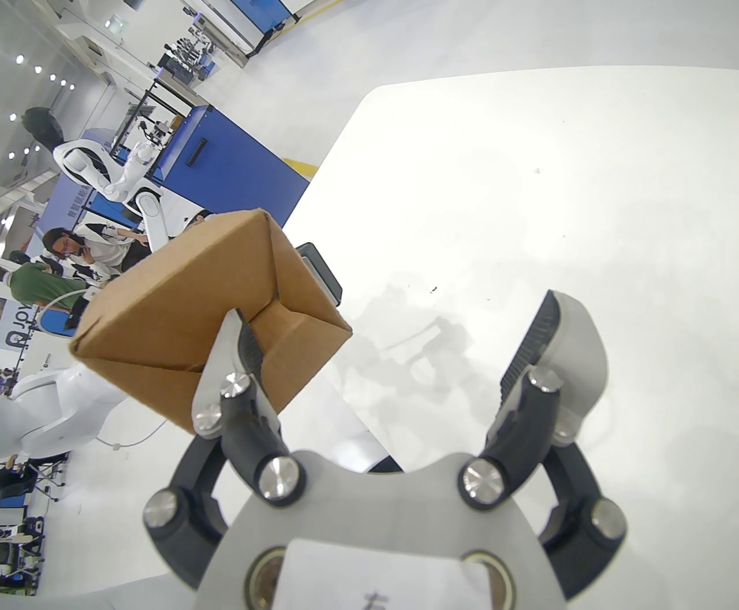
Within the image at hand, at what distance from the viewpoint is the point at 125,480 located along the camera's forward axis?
7.172 feet

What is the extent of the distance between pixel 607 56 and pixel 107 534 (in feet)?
15.348

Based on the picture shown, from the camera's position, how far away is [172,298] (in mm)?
105

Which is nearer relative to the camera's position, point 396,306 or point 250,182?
point 396,306

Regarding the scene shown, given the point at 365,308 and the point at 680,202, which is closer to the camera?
the point at 680,202

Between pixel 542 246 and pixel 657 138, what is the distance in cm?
17.4

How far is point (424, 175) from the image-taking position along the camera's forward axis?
0.481m

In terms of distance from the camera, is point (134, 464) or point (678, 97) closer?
point (678, 97)

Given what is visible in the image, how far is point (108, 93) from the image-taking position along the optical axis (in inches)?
174.38

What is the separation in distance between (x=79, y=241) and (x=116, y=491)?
240.3 centimetres

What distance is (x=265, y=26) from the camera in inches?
181.63

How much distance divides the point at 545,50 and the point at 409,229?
162.4cm

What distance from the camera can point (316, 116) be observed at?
100.33 inches

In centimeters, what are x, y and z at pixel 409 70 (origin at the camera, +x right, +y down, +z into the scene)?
(21.8, -161.2, 194.4)

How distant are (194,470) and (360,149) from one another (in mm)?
666

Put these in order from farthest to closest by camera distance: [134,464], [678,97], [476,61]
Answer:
[134,464] → [476,61] → [678,97]

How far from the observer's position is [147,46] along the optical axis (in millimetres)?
4490

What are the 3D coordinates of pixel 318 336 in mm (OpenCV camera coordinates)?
(-32, 23, 149)

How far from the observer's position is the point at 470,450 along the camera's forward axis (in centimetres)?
29.8

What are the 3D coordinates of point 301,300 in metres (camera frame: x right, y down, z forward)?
(-0.038, 0.003, 0.140)

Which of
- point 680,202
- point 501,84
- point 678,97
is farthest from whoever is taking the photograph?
point 501,84

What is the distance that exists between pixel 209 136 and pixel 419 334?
1315mm

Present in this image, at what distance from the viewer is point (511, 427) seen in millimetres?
66
